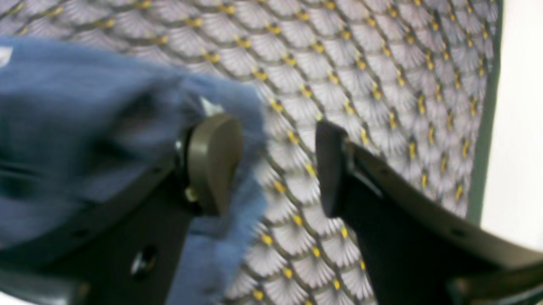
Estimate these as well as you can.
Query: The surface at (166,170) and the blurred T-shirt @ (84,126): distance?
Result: 85 mm
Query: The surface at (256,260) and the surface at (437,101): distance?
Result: 201 mm
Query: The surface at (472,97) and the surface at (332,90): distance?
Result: 134 mm
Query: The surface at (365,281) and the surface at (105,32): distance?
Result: 265 mm
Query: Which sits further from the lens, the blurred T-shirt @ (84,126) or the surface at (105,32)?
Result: the surface at (105,32)
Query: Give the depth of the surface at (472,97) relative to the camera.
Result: 208 mm
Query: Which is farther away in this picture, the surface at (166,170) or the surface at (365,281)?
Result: the surface at (365,281)
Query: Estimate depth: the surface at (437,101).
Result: 201 mm
